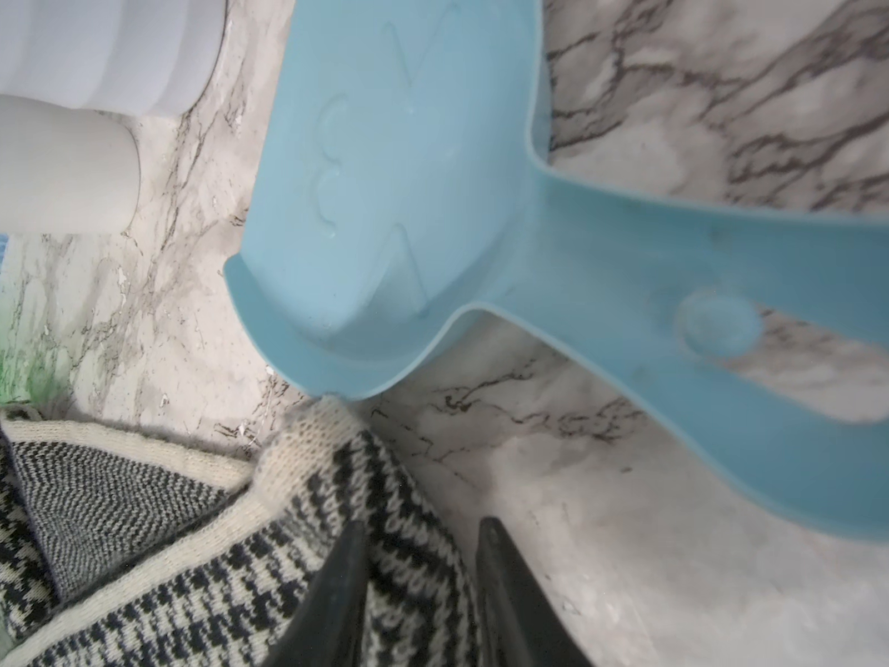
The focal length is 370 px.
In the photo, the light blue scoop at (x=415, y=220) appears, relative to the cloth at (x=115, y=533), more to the right.
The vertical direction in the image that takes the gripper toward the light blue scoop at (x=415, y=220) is up.
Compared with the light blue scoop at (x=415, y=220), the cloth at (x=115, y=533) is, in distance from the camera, farther.
